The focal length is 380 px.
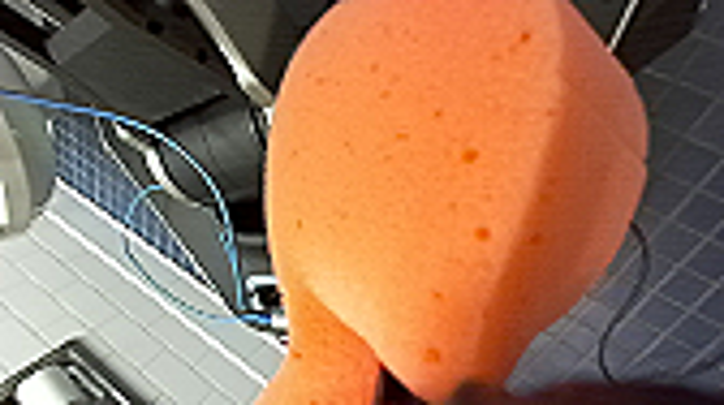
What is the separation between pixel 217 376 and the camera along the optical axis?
96.4 cm

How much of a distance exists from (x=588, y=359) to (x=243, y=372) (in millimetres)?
788

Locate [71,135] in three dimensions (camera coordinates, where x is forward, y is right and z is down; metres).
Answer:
(1.104, -0.829, -0.208)

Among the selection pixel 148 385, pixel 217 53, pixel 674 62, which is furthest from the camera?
pixel 148 385

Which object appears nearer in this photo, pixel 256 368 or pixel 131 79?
pixel 131 79

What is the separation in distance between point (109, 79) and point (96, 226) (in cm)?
108.8

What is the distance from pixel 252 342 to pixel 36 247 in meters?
0.671

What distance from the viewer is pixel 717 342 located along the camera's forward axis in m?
0.557

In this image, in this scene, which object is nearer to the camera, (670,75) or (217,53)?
(217,53)

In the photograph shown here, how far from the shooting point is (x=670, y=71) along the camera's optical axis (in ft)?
1.528

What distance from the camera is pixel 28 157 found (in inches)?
21.27

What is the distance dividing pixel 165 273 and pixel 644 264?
3.750 ft

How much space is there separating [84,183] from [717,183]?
4.869ft

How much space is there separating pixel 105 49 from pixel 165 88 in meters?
0.040

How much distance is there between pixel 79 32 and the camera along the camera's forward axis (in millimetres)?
231

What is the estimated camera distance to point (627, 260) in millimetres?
565

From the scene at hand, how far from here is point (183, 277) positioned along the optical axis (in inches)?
44.20

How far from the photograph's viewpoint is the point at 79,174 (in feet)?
3.828

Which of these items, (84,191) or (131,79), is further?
(84,191)

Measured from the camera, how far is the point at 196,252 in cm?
49.5

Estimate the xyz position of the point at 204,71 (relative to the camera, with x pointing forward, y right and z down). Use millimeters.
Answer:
(240, -94, -87)

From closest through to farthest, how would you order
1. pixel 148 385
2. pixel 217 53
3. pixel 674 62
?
pixel 217 53 < pixel 674 62 < pixel 148 385

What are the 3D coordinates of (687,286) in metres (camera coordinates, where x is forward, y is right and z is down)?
(0.546, 0.492, 0.118)
